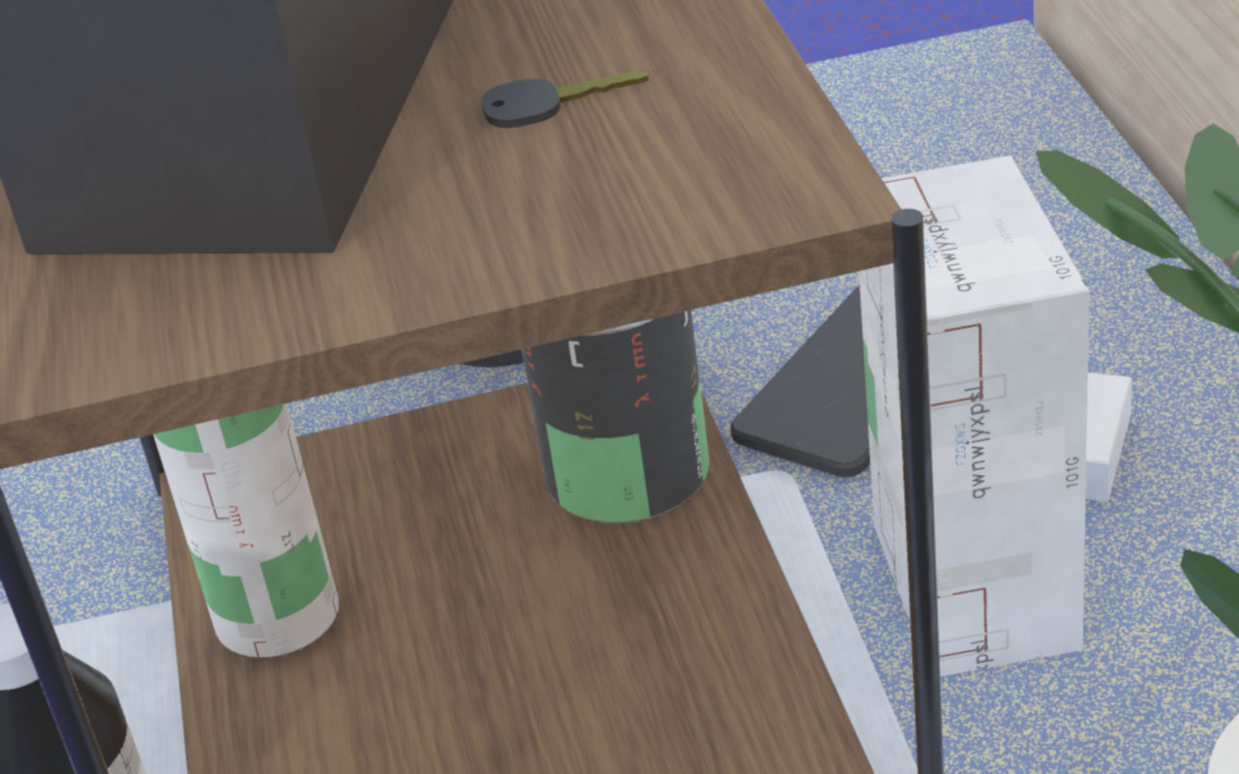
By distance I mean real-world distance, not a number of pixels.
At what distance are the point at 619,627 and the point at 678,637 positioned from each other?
0.026 m

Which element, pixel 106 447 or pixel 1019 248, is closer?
pixel 1019 248

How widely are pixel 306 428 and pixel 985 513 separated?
373 millimetres

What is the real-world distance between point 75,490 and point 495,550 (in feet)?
0.746

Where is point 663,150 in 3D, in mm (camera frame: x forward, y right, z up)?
(623, 13, 69)

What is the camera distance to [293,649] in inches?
35.04

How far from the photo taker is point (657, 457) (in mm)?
916

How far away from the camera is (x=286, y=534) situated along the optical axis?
860 mm

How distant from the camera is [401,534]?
95.0cm

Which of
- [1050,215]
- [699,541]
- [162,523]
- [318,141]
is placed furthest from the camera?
[1050,215]

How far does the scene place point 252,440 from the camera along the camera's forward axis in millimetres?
828

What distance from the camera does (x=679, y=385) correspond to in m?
0.905

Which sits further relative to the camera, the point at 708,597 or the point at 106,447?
the point at 106,447

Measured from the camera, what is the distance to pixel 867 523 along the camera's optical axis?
3.087ft

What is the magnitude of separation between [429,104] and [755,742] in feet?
0.983

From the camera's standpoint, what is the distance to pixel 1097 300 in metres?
1.053

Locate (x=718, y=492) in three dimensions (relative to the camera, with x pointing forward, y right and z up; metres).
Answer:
(0.948, 0.044, -0.047)
